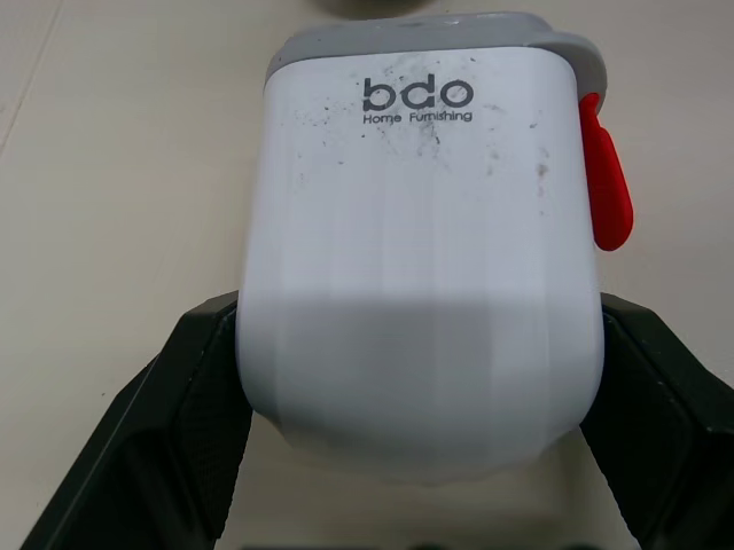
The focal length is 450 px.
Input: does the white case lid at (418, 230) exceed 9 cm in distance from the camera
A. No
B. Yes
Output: A
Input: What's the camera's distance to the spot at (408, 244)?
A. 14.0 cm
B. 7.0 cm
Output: B
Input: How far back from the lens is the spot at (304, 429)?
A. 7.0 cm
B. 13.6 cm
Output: A
